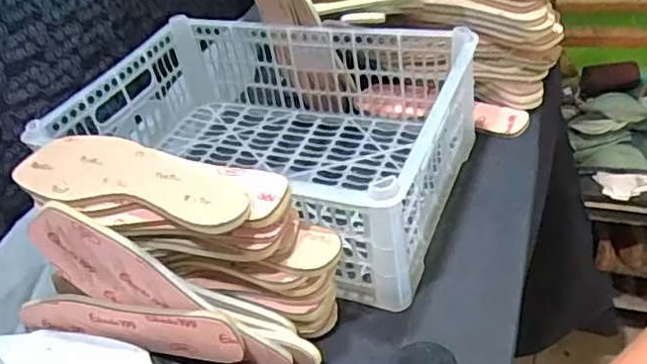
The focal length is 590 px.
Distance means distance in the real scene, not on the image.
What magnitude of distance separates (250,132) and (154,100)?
13.8 cm

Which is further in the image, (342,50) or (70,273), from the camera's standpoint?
(342,50)

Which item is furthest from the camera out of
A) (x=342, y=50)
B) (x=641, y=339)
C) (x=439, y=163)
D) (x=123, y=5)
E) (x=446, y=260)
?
(x=123, y=5)

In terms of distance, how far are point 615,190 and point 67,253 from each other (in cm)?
87.6

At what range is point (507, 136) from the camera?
0.753 metres

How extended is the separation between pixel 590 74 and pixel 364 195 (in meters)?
0.916

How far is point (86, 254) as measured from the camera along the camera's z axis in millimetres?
484

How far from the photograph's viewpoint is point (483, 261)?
0.607 m

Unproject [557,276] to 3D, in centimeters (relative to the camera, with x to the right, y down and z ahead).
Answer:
(45.7, 18.5, 114.9)

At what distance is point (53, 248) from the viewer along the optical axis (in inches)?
19.64

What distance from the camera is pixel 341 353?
21.55 inches

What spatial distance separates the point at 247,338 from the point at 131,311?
0.103 metres

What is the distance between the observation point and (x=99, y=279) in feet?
1.636

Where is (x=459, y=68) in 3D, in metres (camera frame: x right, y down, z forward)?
(0.144, -0.120, 0.630)

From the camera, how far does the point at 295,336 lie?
1.692 feet

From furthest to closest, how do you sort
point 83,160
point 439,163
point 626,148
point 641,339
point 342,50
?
point 626,148 → point 342,50 → point 439,163 → point 83,160 → point 641,339

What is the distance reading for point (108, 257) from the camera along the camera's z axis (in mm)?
475

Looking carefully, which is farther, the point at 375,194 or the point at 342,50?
the point at 342,50

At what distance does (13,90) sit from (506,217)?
2.130ft

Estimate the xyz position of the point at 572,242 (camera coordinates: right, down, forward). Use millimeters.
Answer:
(476, 117, 1126)

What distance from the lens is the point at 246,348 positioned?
48.9cm

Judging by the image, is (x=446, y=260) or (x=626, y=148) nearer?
(x=446, y=260)

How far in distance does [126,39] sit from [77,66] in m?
0.109
